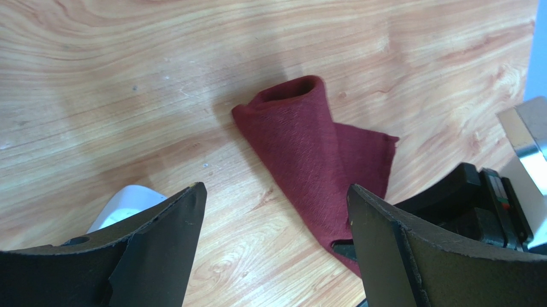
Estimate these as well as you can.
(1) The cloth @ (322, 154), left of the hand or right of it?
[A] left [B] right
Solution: [B] right
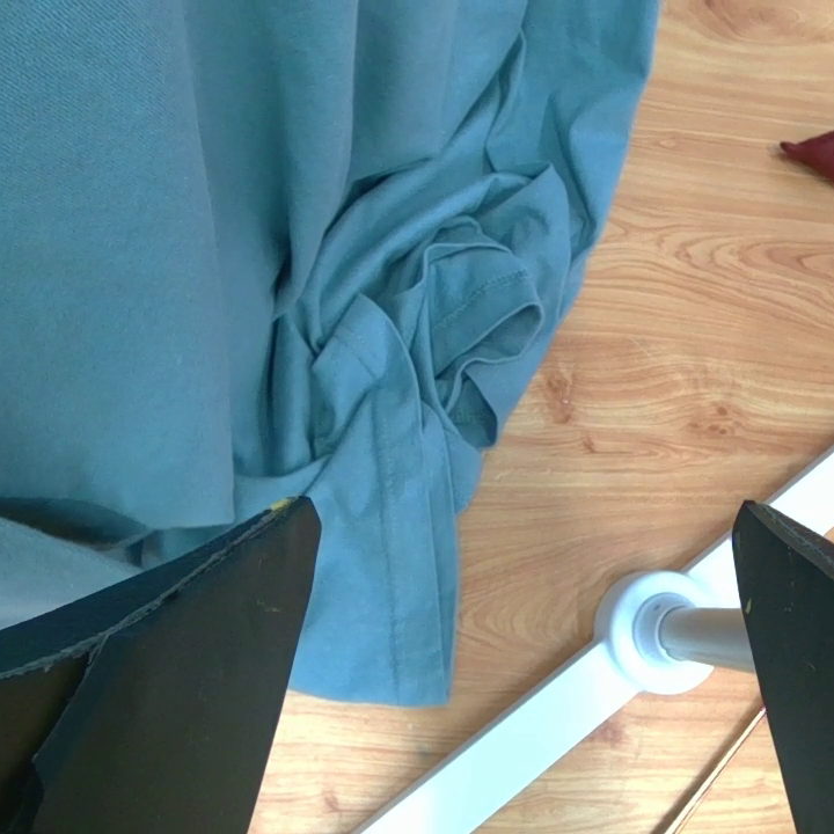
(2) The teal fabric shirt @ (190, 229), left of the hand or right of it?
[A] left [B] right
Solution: [A] left
